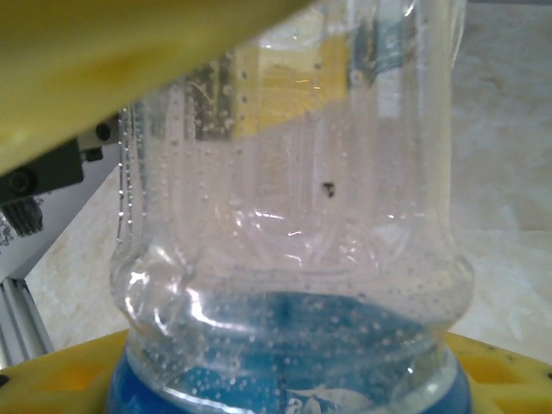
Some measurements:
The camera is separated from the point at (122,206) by 56 centimeters.
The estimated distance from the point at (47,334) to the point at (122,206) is 22 centimeters.
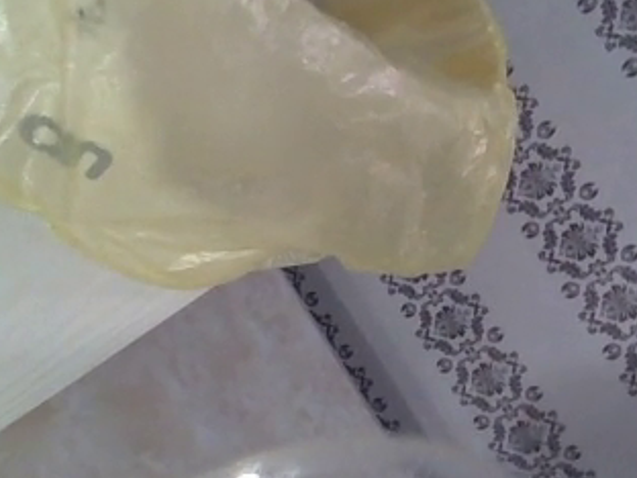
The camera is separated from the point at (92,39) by 17 centimeters.
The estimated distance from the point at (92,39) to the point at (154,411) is 35 centimeters.
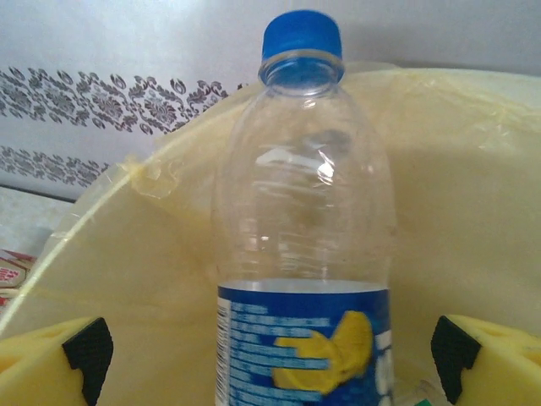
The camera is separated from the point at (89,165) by 43 centimeters.
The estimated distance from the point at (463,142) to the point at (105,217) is 16 centimeters.
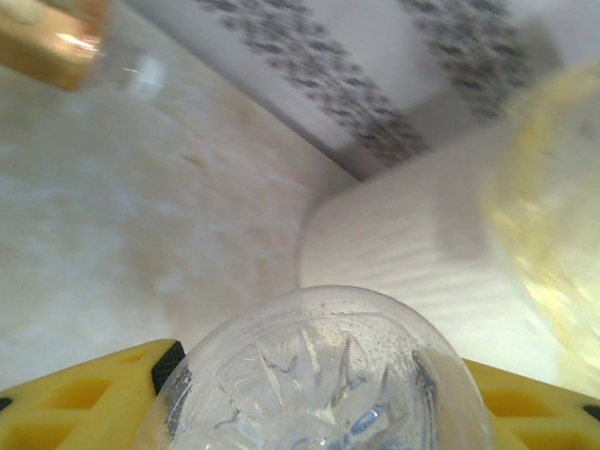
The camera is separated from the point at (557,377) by 25 centimeters.
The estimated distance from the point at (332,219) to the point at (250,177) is 9 centimeters.
